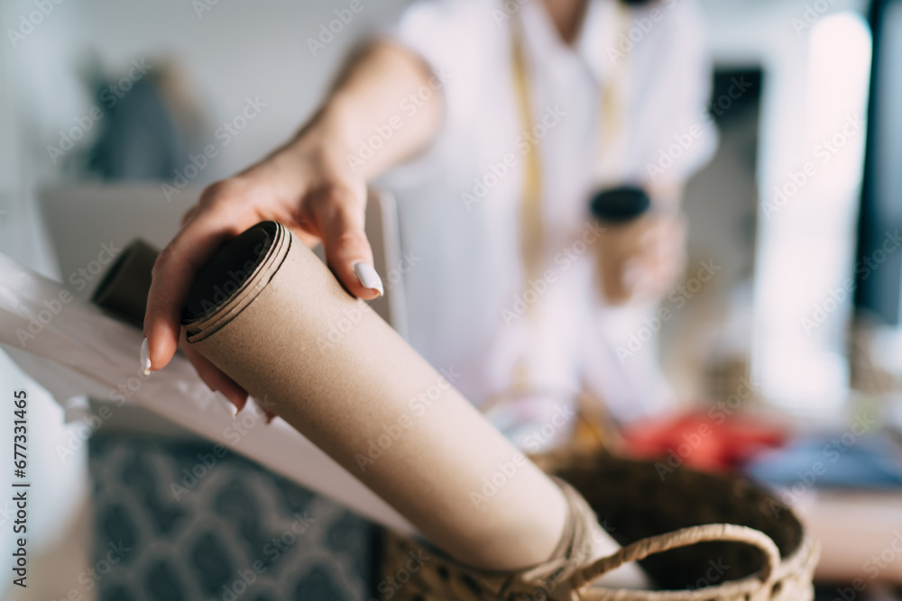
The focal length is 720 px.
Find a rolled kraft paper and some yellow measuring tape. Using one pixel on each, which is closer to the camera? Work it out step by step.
Rolled kraft paper: pixel (369, 400), depth ≈ 41.8 cm
Yellow measuring tape: pixel (536, 168), depth ≈ 108.7 cm
Compare the depths: 41.8 < 108.7
Answer: rolled kraft paper
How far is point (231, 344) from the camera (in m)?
0.384
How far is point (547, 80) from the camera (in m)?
1.031
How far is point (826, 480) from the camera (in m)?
0.984
